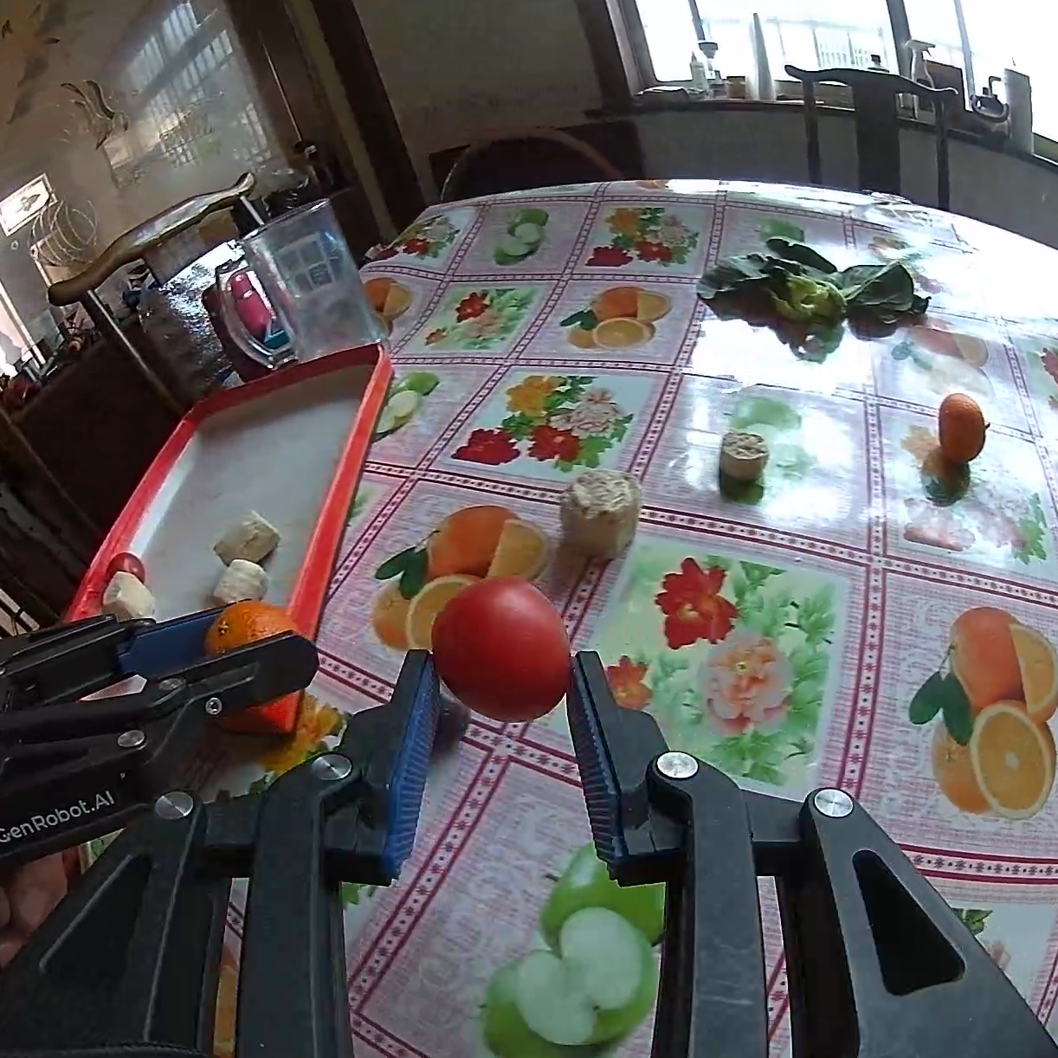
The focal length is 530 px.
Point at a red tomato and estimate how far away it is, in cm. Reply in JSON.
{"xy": [501, 649], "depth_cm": 10.8}
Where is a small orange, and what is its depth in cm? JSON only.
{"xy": [247, 622], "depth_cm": 15.7}
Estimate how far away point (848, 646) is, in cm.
17.0
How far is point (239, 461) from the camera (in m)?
0.383
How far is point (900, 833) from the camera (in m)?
0.117
